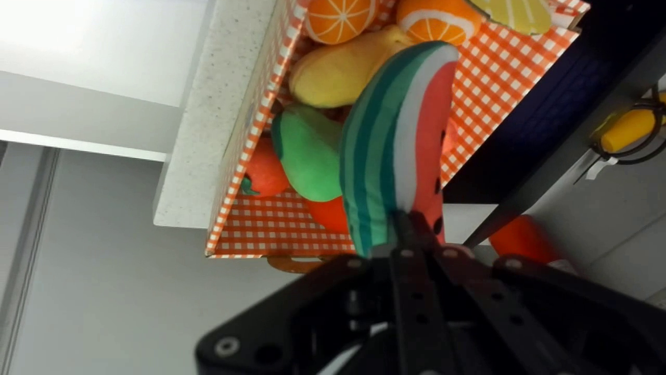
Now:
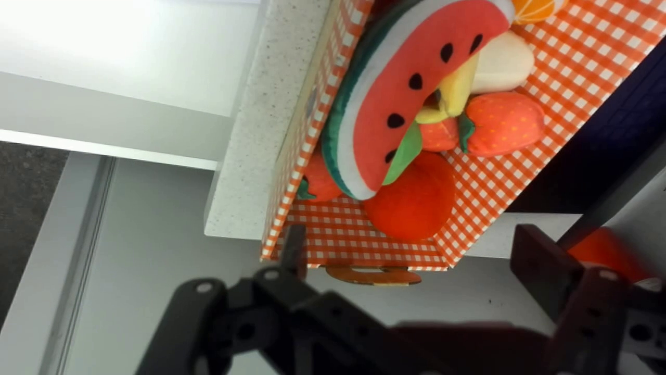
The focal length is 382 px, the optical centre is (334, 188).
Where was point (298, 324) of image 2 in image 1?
on the gripper
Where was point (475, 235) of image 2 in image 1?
hidden
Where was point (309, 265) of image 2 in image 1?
[251, 256]
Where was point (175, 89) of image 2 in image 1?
[122, 80]
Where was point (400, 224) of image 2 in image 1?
[336, 218]
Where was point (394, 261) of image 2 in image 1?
[331, 250]
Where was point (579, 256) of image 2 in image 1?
[499, 243]
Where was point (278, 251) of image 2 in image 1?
[222, 244]
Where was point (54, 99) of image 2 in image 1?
out of view
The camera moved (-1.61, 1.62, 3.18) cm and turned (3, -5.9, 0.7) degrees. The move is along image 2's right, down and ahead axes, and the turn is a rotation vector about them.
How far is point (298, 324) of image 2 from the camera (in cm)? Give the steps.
Match in image 1: it moves with the camera, so can't triangulate
Estimated depth: about 9.4 cm
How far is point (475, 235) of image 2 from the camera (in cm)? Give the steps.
Match in image 1: hidden, so can't triangulate
Estimated depth: about 32.8 cm
